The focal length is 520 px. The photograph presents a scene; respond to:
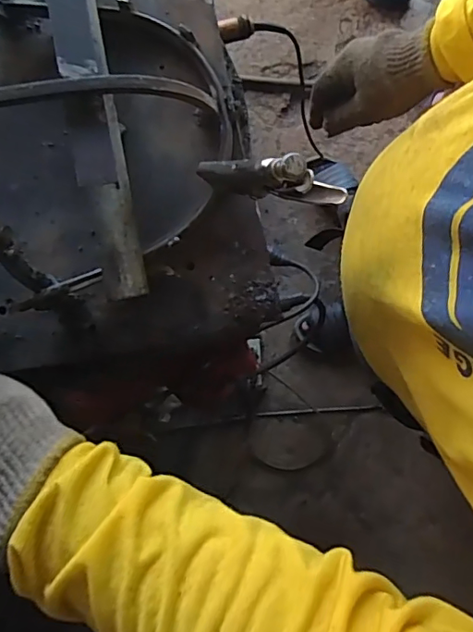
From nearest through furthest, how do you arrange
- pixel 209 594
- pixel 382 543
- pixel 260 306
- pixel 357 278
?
pixel 209 594
pixel 357 278
pixel 260 306
pixel 382 543

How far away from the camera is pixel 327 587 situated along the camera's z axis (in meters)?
0.289

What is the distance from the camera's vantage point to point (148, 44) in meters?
0.444

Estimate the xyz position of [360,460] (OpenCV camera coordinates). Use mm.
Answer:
(300, 335, 1279)

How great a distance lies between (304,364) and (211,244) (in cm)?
87.6

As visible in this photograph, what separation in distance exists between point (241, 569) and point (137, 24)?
418 millimetres

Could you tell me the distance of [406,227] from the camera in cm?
29.1

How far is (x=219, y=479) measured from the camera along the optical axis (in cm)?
127.4

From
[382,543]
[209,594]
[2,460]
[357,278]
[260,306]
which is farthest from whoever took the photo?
[382,543]

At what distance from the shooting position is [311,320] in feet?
4.077

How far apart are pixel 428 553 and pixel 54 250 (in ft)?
3.671

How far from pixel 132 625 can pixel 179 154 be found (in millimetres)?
334

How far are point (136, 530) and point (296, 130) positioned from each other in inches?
45.97

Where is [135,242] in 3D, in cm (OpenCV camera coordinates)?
(-7.8, -5.9, 41.8)

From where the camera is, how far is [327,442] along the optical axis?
4.212ft

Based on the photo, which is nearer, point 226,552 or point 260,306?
point 226,552

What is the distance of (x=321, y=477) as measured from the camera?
50.71 inches

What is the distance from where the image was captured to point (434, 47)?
0.407 meters

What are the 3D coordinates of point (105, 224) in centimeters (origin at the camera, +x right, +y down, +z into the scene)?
(-9.9, -7.3, 41.2)

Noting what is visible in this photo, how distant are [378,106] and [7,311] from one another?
1.240ft

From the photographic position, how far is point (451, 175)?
0.267 meters

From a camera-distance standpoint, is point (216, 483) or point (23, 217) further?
point (216, 483)
